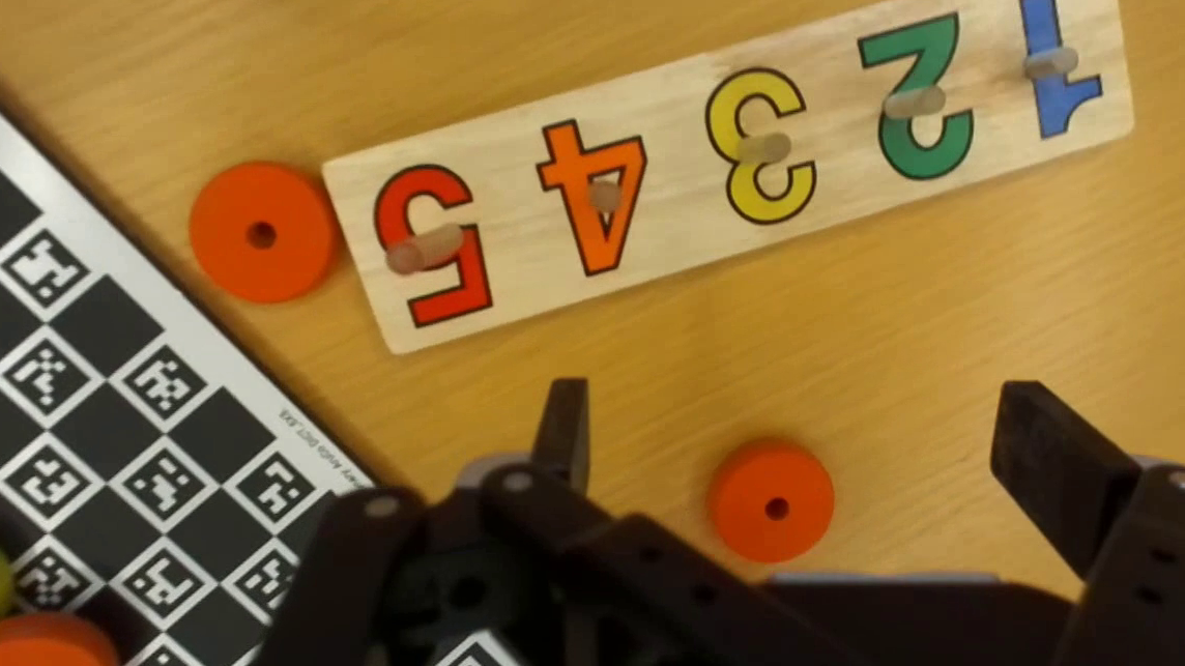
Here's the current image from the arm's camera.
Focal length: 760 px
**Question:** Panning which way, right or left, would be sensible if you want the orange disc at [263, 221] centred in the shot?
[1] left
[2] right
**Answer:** 1

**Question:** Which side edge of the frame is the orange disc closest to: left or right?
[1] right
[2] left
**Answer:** 2

